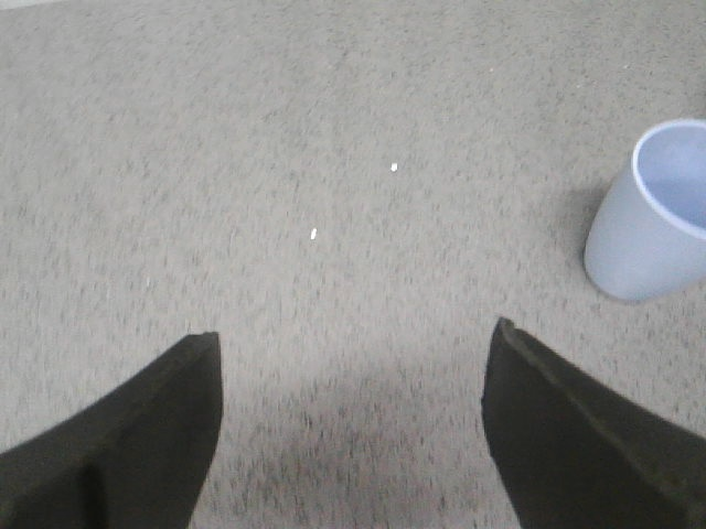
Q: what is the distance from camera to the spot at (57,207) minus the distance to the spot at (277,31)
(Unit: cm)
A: -9.7 centimeters
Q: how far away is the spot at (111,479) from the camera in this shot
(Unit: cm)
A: 7.2 centimeters
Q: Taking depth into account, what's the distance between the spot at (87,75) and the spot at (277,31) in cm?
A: 16.6 centimeters
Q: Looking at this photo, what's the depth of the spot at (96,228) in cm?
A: 38.3 centimeters
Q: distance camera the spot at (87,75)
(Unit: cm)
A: 46.0 centimeters
